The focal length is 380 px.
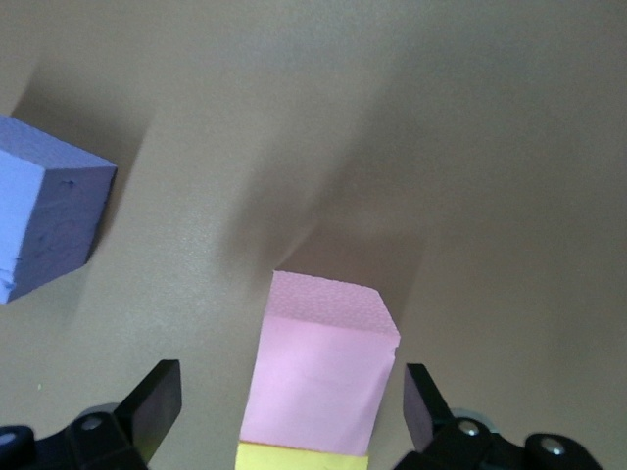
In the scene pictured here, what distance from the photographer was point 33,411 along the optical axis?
0.233m

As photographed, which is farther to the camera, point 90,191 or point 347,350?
point 90,191

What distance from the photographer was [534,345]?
0.763ft

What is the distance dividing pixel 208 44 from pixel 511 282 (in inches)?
8.39

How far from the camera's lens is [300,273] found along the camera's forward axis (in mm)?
218

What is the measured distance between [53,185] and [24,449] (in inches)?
3.98

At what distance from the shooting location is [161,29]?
0.188 m

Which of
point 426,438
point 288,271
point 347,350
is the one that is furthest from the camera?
point 288,271

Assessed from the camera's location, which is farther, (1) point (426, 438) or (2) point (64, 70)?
(2) point (64, 70)

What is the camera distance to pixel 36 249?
162 mm

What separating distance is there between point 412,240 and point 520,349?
0.100 metres

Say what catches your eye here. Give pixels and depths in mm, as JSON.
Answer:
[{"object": "pink foam cube", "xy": [318, 376], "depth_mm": 166}]

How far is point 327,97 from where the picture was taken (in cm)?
19.8

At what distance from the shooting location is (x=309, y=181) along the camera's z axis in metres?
0.207

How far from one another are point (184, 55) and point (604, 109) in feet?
0.735

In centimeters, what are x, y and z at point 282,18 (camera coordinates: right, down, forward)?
(-1.7, -11.1, 18.9)

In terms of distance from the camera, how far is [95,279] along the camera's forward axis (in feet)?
0.708

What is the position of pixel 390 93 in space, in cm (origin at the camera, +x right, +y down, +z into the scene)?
(3.9, -7.6, 19.8)
